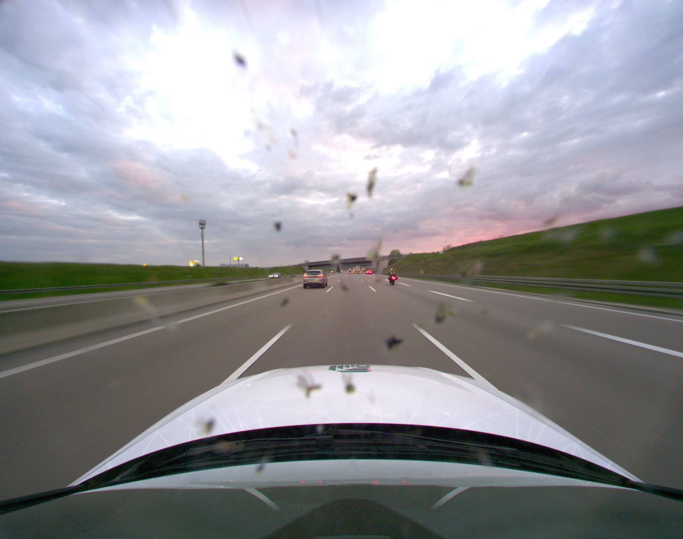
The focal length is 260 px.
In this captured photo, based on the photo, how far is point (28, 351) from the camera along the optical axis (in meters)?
5.12

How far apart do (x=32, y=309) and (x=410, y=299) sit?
1301 centimetres

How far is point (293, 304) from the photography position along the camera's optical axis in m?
12.5

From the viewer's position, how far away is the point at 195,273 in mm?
51648

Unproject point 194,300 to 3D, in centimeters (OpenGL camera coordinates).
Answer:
(-647, -139, -1089)

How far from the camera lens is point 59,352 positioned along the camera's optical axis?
5134 millimetres

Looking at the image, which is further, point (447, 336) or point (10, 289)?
point (10, 289)

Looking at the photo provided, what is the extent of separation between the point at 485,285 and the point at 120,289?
132ft

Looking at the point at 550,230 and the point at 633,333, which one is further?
the point at 550,230

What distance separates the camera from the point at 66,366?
4432 millimetres

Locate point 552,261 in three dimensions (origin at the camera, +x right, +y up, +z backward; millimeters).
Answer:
(15788, 516, -19538)

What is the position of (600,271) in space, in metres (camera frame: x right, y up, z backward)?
(15.16, -0.18, -15.24)

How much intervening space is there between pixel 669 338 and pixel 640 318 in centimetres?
289

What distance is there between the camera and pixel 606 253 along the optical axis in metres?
16.4

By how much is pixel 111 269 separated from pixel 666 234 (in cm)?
5376

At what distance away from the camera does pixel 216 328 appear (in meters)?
7.31

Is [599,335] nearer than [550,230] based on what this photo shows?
Yes

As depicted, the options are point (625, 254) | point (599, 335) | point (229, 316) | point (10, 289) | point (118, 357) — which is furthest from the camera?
point (10, 289)

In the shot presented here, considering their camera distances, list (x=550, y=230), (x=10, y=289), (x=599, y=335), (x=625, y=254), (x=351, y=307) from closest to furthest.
(x=599, y=335) < (x=351, y=307) < (x=625, y=254) < (x=10, y=289) < (x=550, y=230)

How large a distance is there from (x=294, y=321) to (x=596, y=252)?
20.4m

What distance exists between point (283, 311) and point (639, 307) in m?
13.2

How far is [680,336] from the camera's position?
5626mm

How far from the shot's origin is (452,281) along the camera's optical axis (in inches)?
1143
